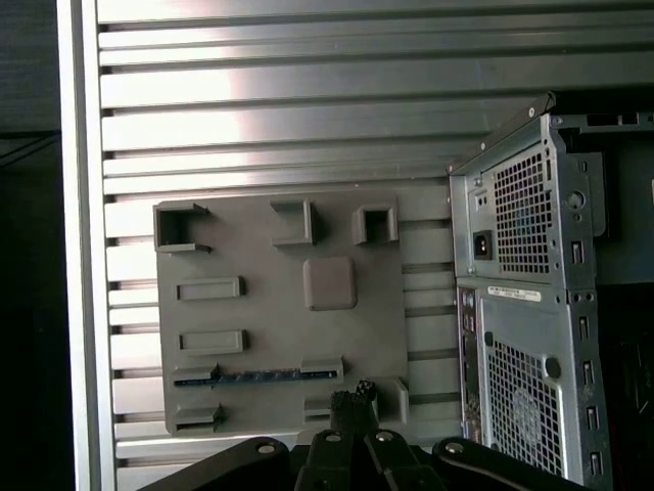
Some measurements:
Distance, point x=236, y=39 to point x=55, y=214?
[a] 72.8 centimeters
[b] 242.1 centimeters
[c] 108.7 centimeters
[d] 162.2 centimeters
c
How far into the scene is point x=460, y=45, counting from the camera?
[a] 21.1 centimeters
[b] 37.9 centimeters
b
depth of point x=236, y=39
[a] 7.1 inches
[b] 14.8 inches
b
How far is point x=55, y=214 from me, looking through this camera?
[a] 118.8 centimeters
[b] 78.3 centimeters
a
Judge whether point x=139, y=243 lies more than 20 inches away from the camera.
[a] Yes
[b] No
b
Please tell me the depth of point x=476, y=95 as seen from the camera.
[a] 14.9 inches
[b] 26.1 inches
a
